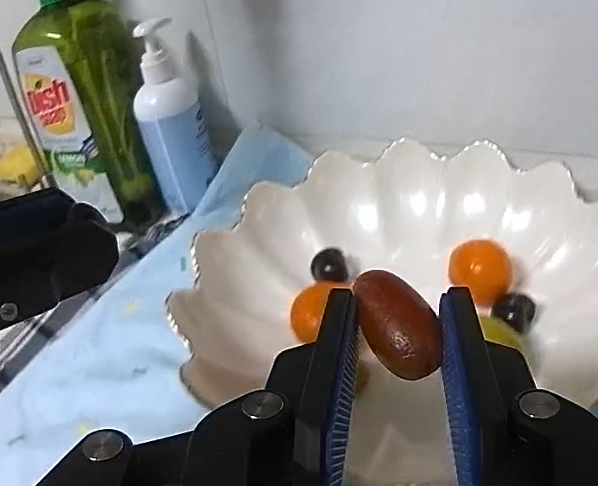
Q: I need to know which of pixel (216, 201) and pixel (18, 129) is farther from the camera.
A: pixel (18, 129)
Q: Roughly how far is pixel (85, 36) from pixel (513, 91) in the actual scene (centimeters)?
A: 35.8
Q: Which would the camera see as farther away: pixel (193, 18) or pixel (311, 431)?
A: pixel (193, 18)
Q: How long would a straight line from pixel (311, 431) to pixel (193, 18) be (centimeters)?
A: 44.8
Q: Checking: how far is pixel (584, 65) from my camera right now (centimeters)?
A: 32.2
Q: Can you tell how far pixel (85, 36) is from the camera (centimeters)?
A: 41.0
